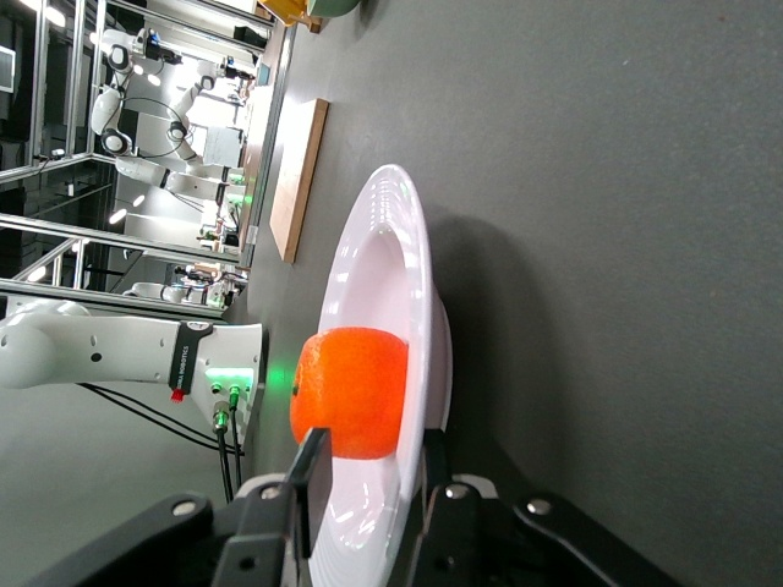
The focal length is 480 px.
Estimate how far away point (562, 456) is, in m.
0.15
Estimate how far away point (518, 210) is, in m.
0.20
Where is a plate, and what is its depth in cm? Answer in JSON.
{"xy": [379, 287], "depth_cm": 27.7}
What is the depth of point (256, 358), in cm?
82.4
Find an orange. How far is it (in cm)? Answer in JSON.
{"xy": [349, 379], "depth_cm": 19.2}
